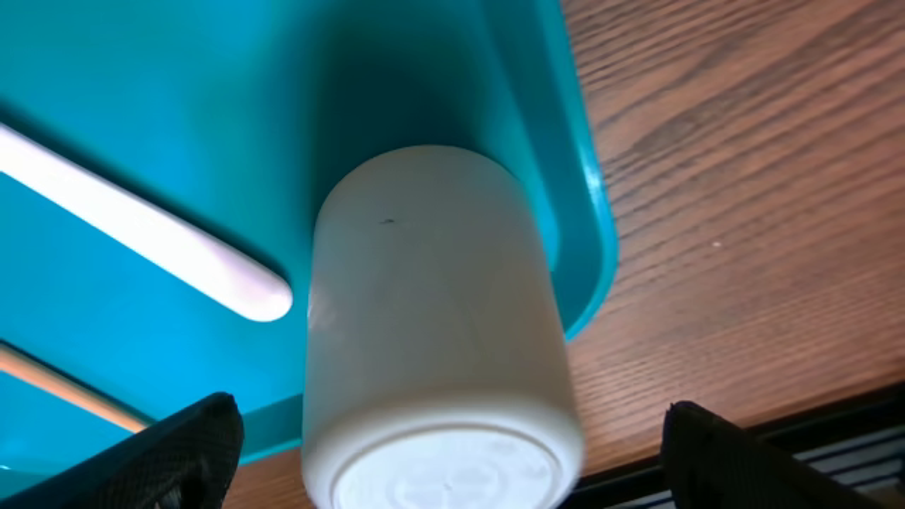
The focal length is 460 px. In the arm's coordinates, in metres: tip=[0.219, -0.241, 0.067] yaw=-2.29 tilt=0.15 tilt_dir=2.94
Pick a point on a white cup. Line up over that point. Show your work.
White cup: pixel (441, 429)
Where the gripper would land: (449, 418)
Error right in the picture ≈ -0.001 m
Error up in the picture ≈ 0.014 m (as if seen from straight overhead; perspective puts the point's pixel below the landing spot)
Picture right, in the arm's axes = (cos(yaw), sin(yaw)) = (cos(-2.29), sin(-2.29)) = (-0.659, -0.752)
Picture up, in the arm's axes = (-sin(yaw), cos(yaw)) = (0.752, -0.659)
Move = error right · picture right + error up · picture up = -0.001 · (-0.659, -0.752) + 0.014 · (0.752, -0.659) = (0.011, -0.008) m
Target = tip + move = (0.219, -0.241) + (0.011, -0.008) = (0.230, -0.249) m
Length of the move = √(0.011² + (-0.008)²) = 0.014 m
Already lined up (within 0.02 m)? 0.014 < 0.02, so yes
